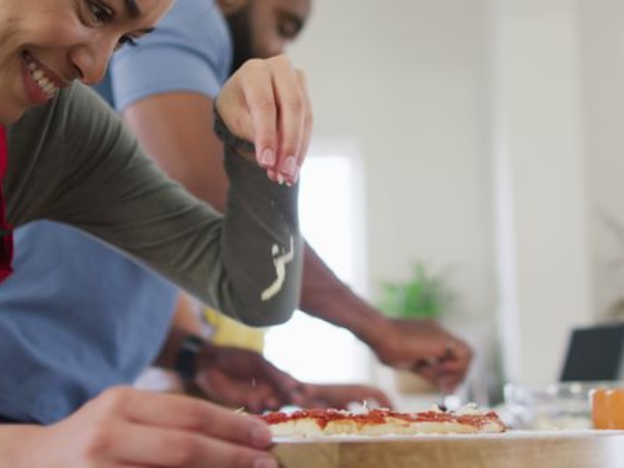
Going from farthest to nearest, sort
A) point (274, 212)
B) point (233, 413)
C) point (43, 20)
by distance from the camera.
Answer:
point (274, 212)
point (43, 20)
point (233, 413)

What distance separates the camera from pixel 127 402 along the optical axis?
490 millimetres

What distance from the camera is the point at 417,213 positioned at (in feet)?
24.8

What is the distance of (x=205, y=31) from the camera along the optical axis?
4.47ft

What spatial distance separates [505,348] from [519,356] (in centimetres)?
65

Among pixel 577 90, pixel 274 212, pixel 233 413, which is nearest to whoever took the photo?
pixel 233 413

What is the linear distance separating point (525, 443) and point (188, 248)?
627 mm

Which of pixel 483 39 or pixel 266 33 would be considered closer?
pixel 266 33

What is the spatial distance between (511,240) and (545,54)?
0.99 metres

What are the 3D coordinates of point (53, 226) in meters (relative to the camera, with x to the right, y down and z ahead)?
(-0.30, -0.01, 1.42)

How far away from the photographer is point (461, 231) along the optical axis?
24.9 ft

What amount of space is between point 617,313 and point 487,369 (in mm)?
989

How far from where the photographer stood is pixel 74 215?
46.0 inches

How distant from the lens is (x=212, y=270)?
3.75 feet

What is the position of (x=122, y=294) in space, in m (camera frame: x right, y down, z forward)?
(-0.22, 0.07, 1.42)

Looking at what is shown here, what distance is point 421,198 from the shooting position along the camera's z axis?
756cm

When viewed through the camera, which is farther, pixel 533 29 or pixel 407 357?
pixel 533 29

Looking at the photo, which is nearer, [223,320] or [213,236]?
[213,236]

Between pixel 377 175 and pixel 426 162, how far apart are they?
0.32 m

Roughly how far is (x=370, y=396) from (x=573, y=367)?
38.3 inches

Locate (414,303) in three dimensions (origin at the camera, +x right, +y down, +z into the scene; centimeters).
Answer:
(61, 42, 718)

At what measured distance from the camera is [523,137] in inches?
247

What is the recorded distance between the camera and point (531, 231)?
6249 mm
